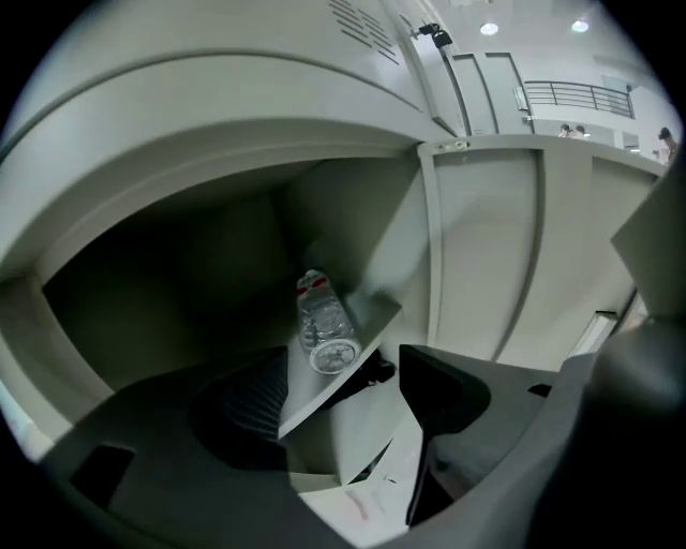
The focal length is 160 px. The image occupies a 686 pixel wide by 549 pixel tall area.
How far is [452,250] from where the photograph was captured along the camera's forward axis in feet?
0.474

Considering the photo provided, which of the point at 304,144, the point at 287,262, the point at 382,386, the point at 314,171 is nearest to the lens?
the point at 304,144

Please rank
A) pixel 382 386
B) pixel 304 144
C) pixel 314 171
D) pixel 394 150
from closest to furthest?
pixel 304 144, pixel 394 150, pixel 314 171, pixel 382 386

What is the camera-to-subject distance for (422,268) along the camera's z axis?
0.187 meters

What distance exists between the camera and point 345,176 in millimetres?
203

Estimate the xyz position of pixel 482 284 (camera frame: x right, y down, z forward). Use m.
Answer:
(0.144, 0.013, 0.137)

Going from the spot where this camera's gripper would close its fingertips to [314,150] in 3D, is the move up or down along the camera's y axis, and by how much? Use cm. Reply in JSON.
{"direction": "up", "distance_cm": 11.9}

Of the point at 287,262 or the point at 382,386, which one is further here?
the point at 287,262

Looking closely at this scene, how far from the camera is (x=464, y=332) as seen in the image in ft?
0.568

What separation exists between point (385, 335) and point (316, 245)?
221 mm

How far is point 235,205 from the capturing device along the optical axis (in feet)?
1.133

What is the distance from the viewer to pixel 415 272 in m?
0.198

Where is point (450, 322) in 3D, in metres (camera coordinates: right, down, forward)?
(0.138, 0.065, 0.182)

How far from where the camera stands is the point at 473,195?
4.22 inches

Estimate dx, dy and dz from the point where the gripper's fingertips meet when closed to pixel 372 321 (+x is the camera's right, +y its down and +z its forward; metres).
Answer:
(0.036, 0.021, 0.125)

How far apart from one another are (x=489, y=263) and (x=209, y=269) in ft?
1.714

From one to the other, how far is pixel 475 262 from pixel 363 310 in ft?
0.577

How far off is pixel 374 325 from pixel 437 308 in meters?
0.091

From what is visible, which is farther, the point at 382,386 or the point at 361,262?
the point at 382,386

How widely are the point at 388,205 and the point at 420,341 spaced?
0.219 metres

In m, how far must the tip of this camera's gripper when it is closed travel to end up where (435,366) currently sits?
0.066

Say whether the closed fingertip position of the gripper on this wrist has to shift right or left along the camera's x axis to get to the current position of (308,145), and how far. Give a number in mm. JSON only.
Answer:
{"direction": "left", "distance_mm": 26}

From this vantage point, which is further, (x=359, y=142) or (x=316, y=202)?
(x=316, y=202)

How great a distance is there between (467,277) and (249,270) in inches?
18.04

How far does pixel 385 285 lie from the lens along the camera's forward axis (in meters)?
0.248

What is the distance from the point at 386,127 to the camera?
0.073 metres

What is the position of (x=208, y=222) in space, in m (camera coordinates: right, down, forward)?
(-0.333, -0.122, 0.322)
